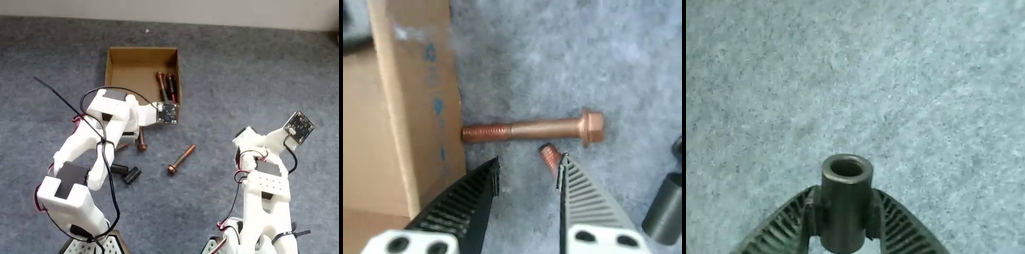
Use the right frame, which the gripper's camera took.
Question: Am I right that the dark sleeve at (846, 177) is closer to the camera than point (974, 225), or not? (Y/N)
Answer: Y

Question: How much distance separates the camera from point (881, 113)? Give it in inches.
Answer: Around 7.0 in.

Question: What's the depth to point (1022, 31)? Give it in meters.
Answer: 0.159 m.

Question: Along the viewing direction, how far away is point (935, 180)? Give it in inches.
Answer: I'd say 6.2 in.

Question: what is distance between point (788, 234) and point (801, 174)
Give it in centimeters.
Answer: I get 9.5 cm.

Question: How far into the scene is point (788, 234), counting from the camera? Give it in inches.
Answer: Point (788, 234) sits about 3.8 in away.

